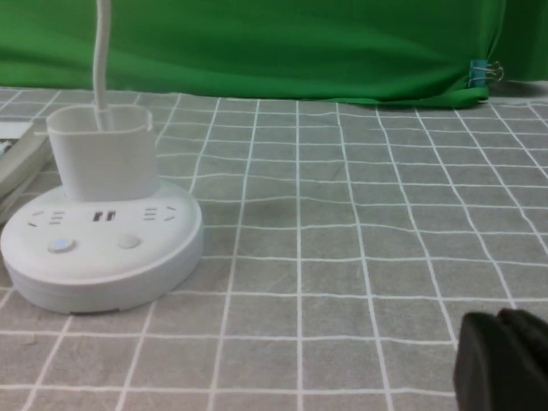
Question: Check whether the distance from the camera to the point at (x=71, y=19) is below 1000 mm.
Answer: Yep

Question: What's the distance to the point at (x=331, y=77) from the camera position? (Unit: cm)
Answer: 66.4 cm

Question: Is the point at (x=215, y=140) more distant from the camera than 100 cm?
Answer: Nope

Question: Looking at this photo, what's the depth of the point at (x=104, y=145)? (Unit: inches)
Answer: 14.8 in

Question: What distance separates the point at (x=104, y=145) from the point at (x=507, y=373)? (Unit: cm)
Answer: 33.7 cm

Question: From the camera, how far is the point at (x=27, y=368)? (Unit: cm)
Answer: 30.7 cm

